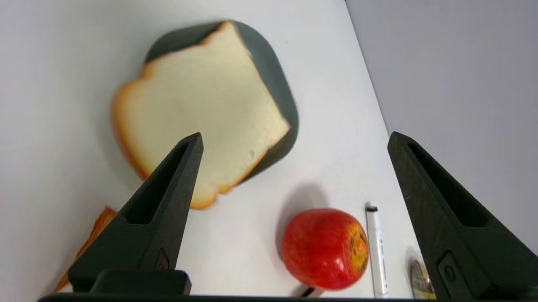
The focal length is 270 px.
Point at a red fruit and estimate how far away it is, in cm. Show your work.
Pixel: (323, 249)
Edge pixels: (281, 244), (369, 253)
Apparent size = sqrt((369 - 281)**2 + (253 - 244)**2) = 88 px
Real size ~ 8.4 cm
Distance = focal length * real size / apparent size = 270 * 8.4 / 88 = 25.8 cm
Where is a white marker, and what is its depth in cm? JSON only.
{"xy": [376, 251], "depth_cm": 36.7}
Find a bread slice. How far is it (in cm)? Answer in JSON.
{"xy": [201, 113], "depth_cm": 19.8}
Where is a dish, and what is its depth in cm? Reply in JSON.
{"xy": [275, 79], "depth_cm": 27.2}
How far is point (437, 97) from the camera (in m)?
0.358
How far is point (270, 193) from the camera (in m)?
0.281
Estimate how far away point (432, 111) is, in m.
0.369
